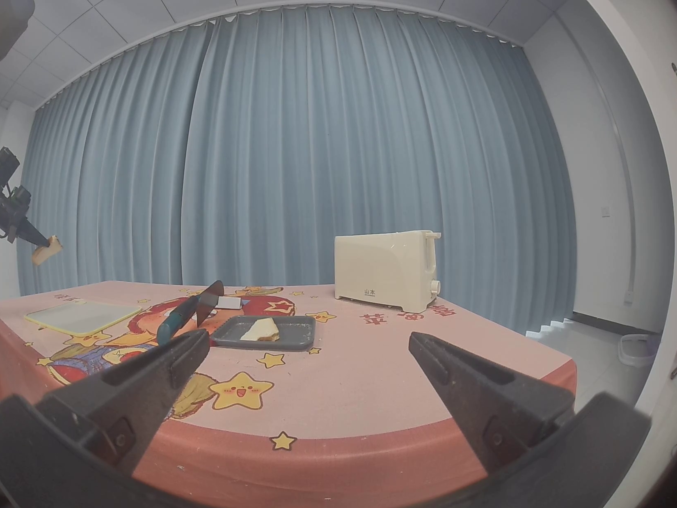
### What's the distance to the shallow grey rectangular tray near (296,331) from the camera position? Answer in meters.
0.34 m or so.

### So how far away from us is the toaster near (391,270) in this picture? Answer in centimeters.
Looks like 41 cm.

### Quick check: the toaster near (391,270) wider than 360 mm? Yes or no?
no

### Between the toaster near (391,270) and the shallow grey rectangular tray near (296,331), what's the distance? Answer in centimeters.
They're about 22 cm apart.

